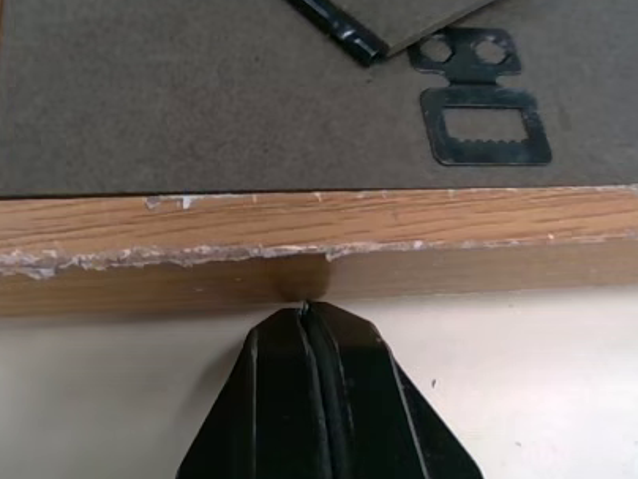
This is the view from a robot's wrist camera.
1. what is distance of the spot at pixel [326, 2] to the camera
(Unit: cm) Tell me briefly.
10.6 centimeters or so.
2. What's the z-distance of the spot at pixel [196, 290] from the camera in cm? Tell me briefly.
Somewhere near 8.8 centimeters.
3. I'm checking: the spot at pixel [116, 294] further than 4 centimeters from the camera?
Yes
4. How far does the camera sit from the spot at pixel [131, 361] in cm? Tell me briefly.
Depth: 9.9 centimeters.
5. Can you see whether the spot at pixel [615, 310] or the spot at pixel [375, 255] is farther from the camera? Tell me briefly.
The more distant is the spot at pixel [615, 310].
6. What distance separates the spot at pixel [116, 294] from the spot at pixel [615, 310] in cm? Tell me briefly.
That's roughly 8.6 centimeters.
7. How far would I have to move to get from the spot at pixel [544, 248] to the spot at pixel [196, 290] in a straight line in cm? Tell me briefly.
roughly 5.1 centimeters
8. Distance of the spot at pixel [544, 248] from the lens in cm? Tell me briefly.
I'd say 9.5 centimeters.
